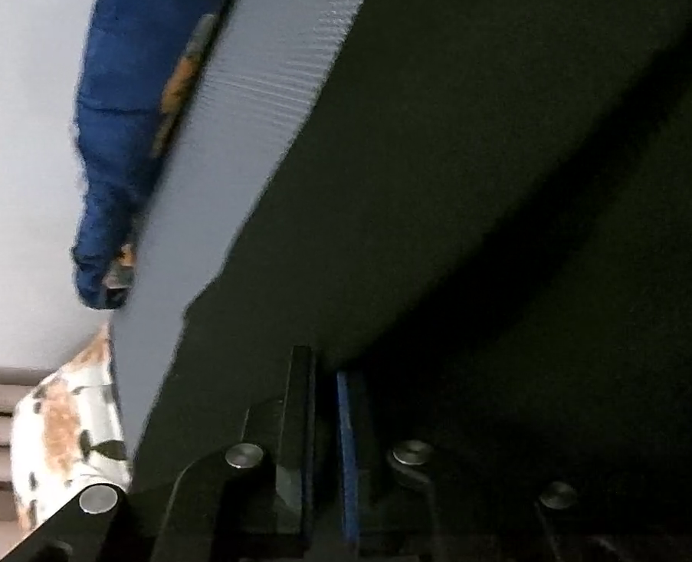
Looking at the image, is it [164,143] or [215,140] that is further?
[164,143]

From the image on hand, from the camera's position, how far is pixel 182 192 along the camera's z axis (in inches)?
15.99

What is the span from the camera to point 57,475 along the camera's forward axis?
0.670 metres

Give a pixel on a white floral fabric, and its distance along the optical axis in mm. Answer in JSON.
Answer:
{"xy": [63, 433], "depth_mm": 687}

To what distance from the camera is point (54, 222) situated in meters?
0.605

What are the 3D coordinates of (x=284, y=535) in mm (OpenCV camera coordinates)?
(-9, 42, 68)

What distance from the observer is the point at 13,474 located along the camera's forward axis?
29.02 inches

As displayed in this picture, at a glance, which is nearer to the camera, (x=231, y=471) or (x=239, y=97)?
(x=231, y=471)

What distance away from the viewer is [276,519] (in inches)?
2.81

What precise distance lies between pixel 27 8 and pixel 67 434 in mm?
665

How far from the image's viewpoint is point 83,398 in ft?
2.226

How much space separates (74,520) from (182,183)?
0.381 m

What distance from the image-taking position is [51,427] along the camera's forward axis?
70.9 centimetres

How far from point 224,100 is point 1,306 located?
0.717m

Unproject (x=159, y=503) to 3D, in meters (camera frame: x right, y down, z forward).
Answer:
(-0.034, 0.042, 0.075)

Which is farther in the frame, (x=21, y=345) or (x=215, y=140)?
(x=21, y=345)

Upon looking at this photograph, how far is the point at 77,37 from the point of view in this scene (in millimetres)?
386

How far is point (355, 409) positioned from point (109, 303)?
2.059 feet

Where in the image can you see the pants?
[553,65]
